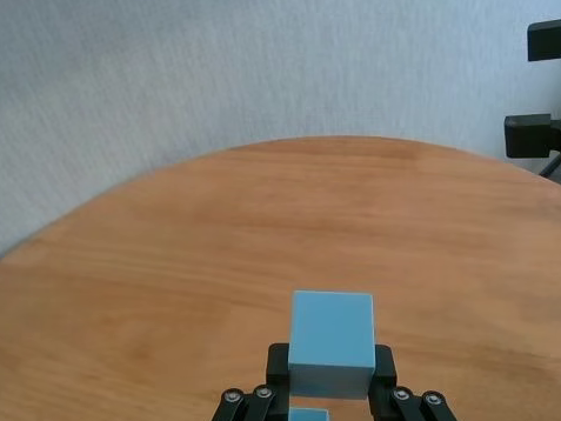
the surface at (392, 233) depth (from camera): 0.369 m
depth of the surface at (466, 395): 0.256 m
the surface at (458, 11)/the surface at (267, 393) farther from lens: the surface at (458, 11)
the surface at (473, 86) camera depth: 0.933 m
